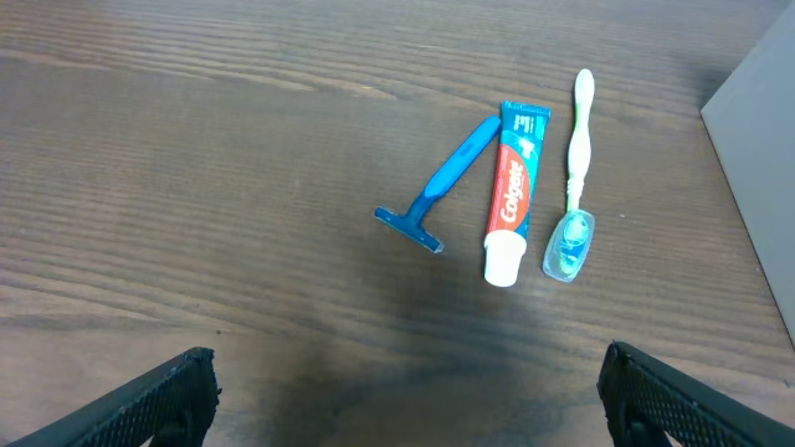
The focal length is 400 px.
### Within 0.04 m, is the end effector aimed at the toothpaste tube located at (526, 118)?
No.

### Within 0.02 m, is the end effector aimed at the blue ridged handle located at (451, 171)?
No.

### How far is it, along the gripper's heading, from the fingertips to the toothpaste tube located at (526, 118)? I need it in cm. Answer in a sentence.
Moving straight along its axis, the tool tip reaches the level of the toothpaste tube located at (526, 118) after 20.4 cm.

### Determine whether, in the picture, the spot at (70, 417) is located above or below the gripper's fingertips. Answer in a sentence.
The spot at (70, 417) appears below the gripper's fingertips in the picture.

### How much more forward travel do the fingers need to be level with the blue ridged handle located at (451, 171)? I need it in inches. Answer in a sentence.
To be level with the blue ridged handle located at (451, 171), the gripper must still advance 6.2 in.

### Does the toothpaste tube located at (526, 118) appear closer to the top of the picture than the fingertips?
Yes.

